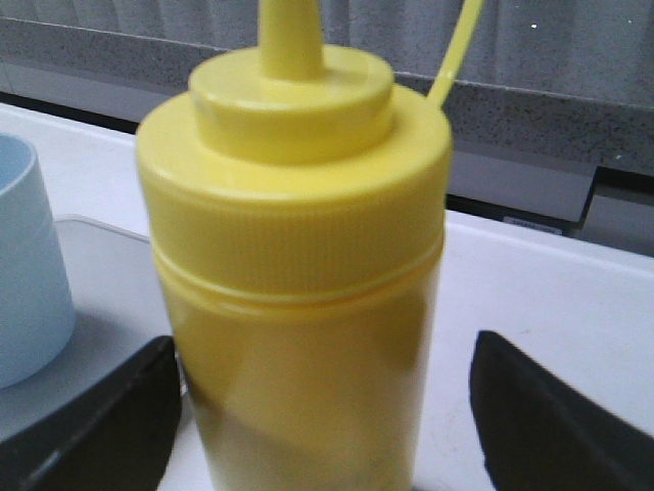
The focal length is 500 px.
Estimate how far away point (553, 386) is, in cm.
8.8
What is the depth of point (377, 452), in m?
0.120
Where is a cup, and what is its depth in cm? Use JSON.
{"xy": [26, 297], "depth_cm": 18.5}
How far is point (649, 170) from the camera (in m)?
0.290
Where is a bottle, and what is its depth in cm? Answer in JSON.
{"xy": [297, 235], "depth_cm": 7.8}
